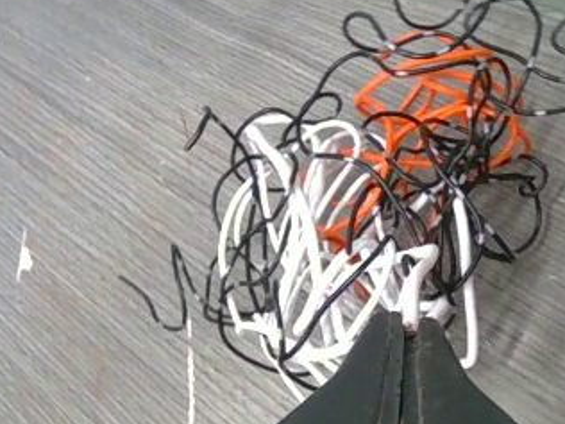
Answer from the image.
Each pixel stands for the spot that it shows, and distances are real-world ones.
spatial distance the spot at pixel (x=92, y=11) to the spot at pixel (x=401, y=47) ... 168 mm
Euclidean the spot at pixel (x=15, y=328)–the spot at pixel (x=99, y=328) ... 48 mm
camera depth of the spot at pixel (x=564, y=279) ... 213 mm
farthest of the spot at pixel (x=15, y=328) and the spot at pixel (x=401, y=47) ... the spot at pixel (x=15, y=328)
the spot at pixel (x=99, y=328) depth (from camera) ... 314 mm
